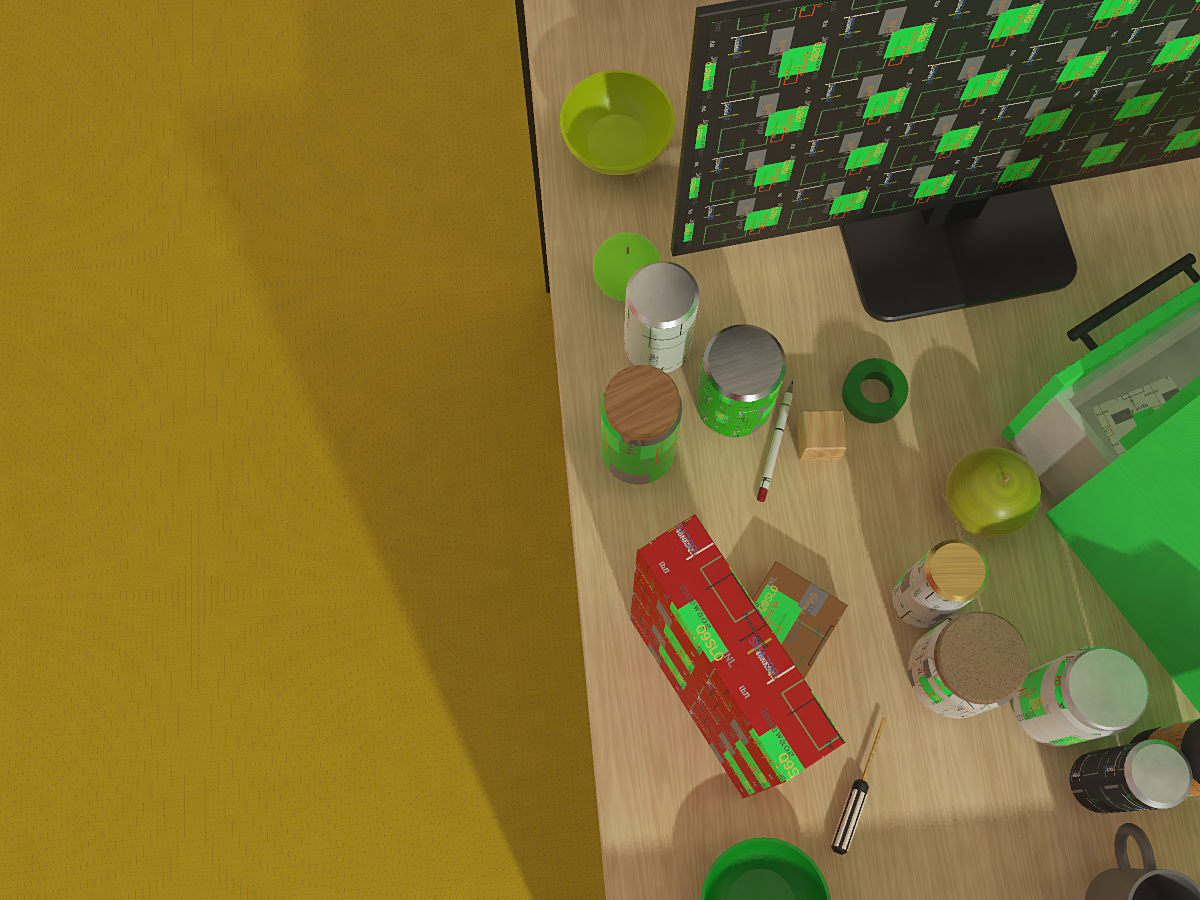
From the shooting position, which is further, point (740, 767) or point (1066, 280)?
point (1066, 280)

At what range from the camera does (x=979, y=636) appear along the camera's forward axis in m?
1.066

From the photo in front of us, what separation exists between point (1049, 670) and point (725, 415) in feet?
1.161

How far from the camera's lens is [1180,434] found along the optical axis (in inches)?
36.74

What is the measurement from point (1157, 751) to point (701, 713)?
360mm

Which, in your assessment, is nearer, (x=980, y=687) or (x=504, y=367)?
(x=980, y=687)

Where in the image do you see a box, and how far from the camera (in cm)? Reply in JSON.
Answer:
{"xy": [726, 662], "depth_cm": 87.6}

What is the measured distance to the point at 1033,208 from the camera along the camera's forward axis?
1286 millimetres

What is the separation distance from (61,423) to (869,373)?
1489 mm

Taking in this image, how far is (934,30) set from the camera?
931 millimetres

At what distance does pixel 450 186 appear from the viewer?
228.0cm

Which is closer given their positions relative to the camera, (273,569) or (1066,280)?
(1066,280)

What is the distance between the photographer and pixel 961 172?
1.159 metres

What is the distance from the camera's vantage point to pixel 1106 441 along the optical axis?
1.210 meters

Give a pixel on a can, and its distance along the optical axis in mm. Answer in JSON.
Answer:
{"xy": [739, 380], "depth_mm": 1125}

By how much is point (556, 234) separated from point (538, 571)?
882 millimetres

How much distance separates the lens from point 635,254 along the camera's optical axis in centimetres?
121.7

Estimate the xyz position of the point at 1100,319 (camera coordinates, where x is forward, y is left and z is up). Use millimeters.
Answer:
(1161, -456, 119)

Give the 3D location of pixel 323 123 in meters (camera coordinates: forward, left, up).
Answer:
(2.320, 0.504, 0.595)
